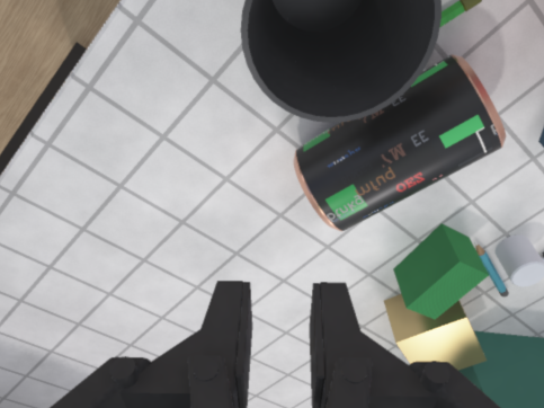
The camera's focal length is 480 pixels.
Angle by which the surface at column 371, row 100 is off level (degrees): 80 deg
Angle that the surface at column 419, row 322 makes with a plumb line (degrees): 0 deg
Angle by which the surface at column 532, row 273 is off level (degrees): 0 deg
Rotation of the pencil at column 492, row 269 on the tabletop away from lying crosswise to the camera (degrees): 55 deg
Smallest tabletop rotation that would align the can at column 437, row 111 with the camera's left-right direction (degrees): 35 deg
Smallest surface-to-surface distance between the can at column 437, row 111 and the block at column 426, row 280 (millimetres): 85 millimeters
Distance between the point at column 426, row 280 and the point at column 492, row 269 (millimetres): 85 millimeters
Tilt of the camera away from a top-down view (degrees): 39 deg
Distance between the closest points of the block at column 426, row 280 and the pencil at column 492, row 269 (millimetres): 4 millimeters
